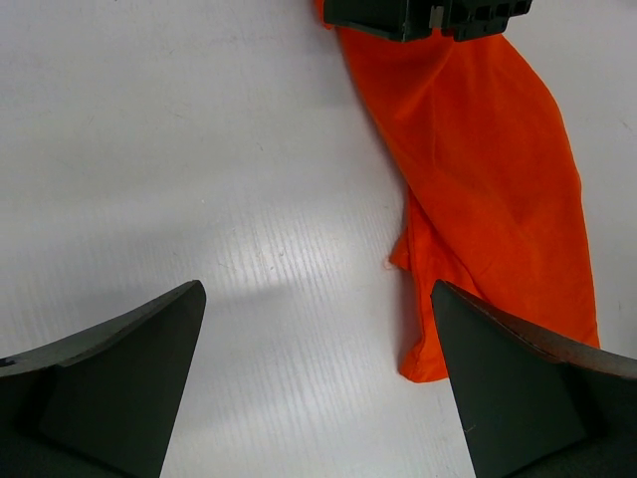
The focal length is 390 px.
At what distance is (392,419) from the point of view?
0.897 ft

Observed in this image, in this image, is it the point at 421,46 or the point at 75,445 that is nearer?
the point at 75,445

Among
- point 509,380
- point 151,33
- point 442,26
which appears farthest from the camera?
point 151,33

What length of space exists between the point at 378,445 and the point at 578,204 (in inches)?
9.73

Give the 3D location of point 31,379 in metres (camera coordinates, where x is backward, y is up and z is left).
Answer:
(-0.063, -0.022, 0.044)

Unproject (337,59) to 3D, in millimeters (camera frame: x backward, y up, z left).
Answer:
(-278, 135, -23)

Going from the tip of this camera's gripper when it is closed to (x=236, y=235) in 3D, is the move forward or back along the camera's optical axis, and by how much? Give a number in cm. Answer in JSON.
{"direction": "forward", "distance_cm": 10.1}

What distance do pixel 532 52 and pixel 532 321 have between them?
23.4 centimetres

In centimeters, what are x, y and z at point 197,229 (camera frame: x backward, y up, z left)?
(-24.3, 1.0, 6.8)

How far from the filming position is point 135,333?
0.10 meters

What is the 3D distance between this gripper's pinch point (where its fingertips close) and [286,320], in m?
0.11

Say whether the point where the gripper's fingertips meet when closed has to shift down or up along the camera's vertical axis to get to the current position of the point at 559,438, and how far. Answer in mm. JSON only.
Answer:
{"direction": "down", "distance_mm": 18}

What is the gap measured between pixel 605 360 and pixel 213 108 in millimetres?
241

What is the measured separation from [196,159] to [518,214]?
23.9 cm

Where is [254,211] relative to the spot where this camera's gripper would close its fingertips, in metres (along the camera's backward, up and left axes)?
(-0.105, 0.040, 0.032)

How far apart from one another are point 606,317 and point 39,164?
45.4 cm

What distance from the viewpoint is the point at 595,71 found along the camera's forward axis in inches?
13.99

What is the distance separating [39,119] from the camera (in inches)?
8.81

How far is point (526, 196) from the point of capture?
0.971ft

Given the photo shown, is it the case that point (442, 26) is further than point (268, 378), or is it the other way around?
point (268, 378)

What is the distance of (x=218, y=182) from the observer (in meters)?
0.25

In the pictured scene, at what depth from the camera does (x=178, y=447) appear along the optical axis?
233 millimetres

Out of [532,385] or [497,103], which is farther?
[497,103]

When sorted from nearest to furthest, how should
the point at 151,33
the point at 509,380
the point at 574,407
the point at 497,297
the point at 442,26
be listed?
the point at 574,407 < the point at 509,380 < the point at 442,26 < the point at 151,33 < the point at 497,297

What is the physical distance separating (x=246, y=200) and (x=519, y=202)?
0.21m

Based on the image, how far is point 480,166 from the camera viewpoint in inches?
11.23

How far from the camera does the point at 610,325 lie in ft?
1.12
